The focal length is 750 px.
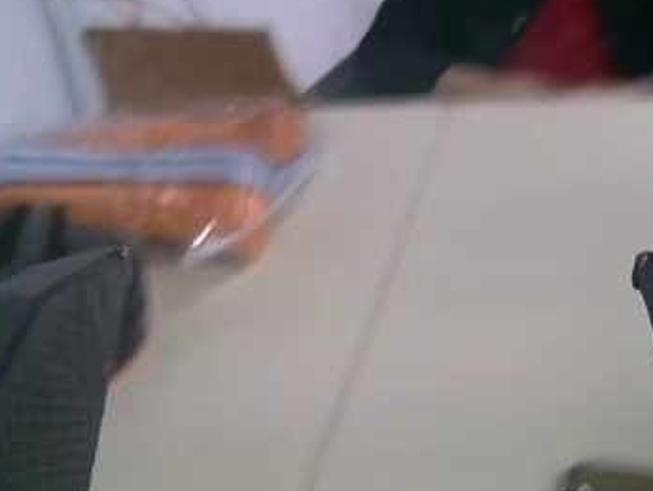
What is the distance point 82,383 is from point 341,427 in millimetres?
288

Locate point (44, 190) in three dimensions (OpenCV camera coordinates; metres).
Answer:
(-0.202, -0.040, 0.528)

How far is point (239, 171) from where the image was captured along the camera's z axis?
1.731 feet

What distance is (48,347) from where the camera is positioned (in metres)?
0.075

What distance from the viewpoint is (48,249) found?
40.2 centimetres

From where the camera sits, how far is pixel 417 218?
1.725 ft

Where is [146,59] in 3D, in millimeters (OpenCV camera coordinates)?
(-175, -181, 715)

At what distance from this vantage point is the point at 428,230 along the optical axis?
51.1cm

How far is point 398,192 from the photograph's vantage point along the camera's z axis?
1.854 ft

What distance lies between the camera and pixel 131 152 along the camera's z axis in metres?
0.547

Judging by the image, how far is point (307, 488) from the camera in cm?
33.2

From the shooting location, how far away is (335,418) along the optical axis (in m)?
0.367

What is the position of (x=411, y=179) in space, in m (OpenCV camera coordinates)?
(0.066, -0.052, 0.583)
